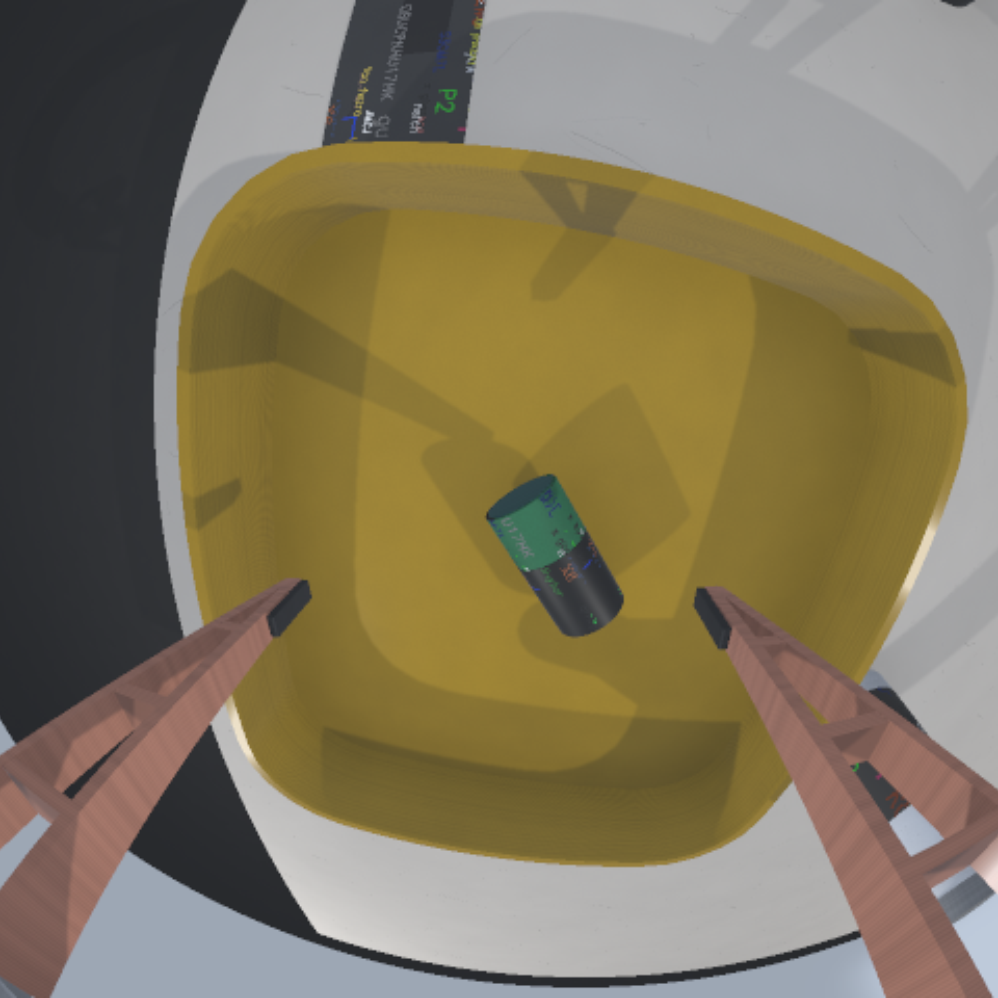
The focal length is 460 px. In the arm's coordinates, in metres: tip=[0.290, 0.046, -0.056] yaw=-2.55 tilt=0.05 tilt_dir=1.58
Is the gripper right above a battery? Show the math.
Battery: at (556, 556)
Going straight down, the gripper lands at: (507, 543)
Error right in the image ~ 0.014 m
Error up in the image ~ -0.002 m
Image right, in the arm's axes = (cos(yaw), sin(yaw)) = (cos(-2.55), sin(-2.55)) = (-0.830, -0.558)
Image up, in the arm's axes = (-sin(yaw), cos(yaw)) = (0.558, -0.830)
Move = error right * image right + error up * image up = 0.014 * (-0.830, -0.558) + (-0.002) * (0.558, -0.830) = (-0.013, -0.006) m
Target = tip + move = (0.290, 0.046) + (-0.013, -0.006) = (0.277, 0.040) m
Distance to move = sqrt((-0.013)**2 + (-0.006)**2) = 0.014 m
Lined up (within 0.02 m)? 0.014 < 0.02, so yes
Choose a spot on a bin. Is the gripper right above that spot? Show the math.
Bin: at (493, 375)
Going straight down, the gripper lands at: (507, 543)
Error right in the image ~ -0.007 m
Error up in the image ~ 0.049 m
Image right, in the arm's axes = (cos(yaw), sin(yaw)) = (cos(-2.55), sin(-2.55)) = (-0.830, -0.558)
Image up, in the arm's axes = (-sin(yaw), cos(yaw)) = (0.558, -0.830)
Move = error right * image right + error up * image up = -0.007 * (-0.830, -0.558) + 0.049 * (0.558, -0.830) = (0.033, -0.037) m
Target = tip + move = (0.290, 0.046) + (0.033, -0.037) = (0.323, 0.009) m
Distance to move = sqrt(0.033**2 + (-0.037)**2) = 0.050 m
Lined up (within 0.02 m)? 0.050 >= 0.02, so no
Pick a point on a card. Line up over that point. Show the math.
Card: at (406, 71)
Going straight down, the gripper lands at: (507, 543)
Error right in the image ~ -0.041 m
Error up in the image ~ 0.167 m
Image right, in the arm's axes = (cos(yaw), sin(yaw)) = (cos(-2.55), sin(-2.55)) = (-0.830, -0.558)
Image up, in the arm's axes = (-sin(yaw), cos(yaw)) = (0.558, -0.830)
Move = error right * image right + error up * image up = -0.041 * (-0.830, -0.558) + 0.167 * (0.558, -0.830) = (0.127, -0.116) m
Target = tip + move = (0.290, 0.046) + (0.127, -0.116) = (0.417, -0.070) m
Distance to move = sqrt(0.127**2 + (-0.116)**2) = 0.172 m
Lined up before moving (within 0.02 m)? 0.172 >= 0.02, so no
